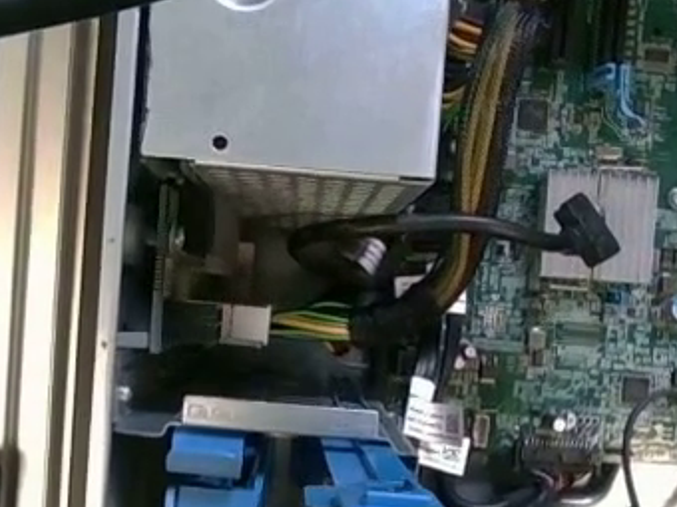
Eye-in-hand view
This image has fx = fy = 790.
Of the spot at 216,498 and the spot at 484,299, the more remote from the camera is the spot at 484,299.
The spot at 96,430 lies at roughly 0.159 m from the camera.
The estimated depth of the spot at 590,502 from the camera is 0.323 m.
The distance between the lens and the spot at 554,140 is 0.323 m.
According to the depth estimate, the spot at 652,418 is 0.319 m from the camera.
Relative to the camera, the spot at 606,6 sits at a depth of 0.321 m.
